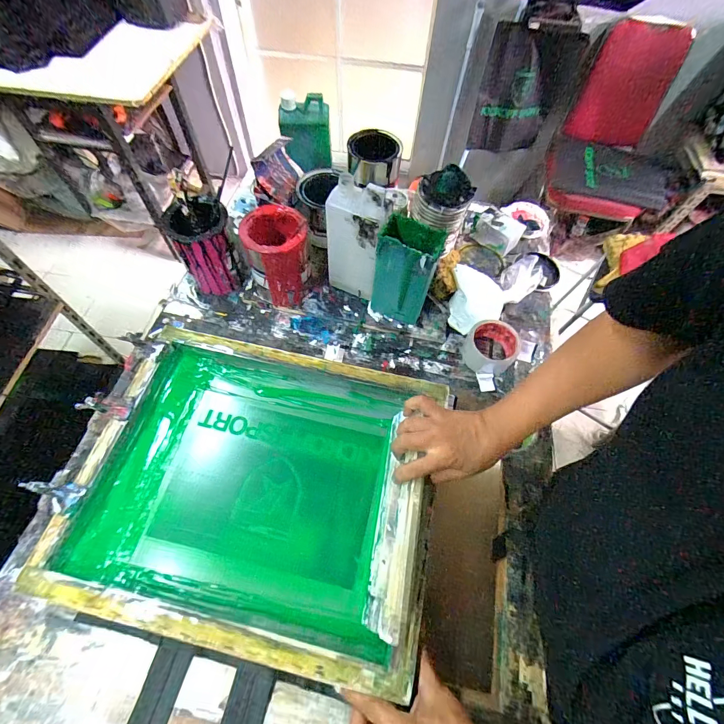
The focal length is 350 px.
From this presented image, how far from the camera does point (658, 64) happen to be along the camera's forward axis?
136.9 centimetres

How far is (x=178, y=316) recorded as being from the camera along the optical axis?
685mm

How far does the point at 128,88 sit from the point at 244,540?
1.879m

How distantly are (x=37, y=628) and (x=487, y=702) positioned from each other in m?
0.582

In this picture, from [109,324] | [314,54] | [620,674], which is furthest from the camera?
[109,324]

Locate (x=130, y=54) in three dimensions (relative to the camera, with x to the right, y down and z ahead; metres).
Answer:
(-0.933, -1.243, 1.426)

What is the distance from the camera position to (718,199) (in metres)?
1.612

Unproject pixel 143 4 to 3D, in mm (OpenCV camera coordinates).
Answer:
(-830, -1358, 1341)

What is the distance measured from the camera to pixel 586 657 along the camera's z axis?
0.441m

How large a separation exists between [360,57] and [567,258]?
58.31 inches

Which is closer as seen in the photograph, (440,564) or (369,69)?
(440,564)

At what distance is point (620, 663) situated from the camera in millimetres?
423

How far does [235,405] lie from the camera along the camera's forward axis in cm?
59.8

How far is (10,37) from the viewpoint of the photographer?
1178 millimetres

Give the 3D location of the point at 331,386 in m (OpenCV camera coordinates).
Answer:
(-0.052, 0.042, 0.612)

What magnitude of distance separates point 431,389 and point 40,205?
7.474 feet

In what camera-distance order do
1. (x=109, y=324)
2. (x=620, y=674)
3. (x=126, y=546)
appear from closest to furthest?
(x=620, y=674) → (x=126, y=546) → (x=109, y=324)

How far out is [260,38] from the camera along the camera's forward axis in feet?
5.391

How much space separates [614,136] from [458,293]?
1.477m

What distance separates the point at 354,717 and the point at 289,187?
779 millimetres

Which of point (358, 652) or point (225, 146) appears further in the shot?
point (225, 146)

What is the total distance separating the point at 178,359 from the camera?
619 millimetres

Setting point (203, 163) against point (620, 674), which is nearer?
point (620, 674)
